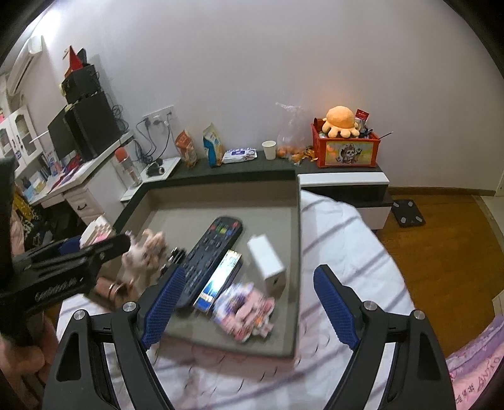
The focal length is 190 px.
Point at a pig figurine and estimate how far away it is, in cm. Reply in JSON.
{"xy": [145, 252], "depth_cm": 22.9}
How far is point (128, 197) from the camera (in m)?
0.993
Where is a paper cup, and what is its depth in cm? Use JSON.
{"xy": [269, 150], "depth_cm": 98.8}
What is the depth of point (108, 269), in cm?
23.7
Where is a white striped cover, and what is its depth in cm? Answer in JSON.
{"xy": [353, 252], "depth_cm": 21.6}
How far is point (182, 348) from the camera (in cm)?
17.3
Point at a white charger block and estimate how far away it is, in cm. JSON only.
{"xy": [266, 262], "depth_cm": 18.9}
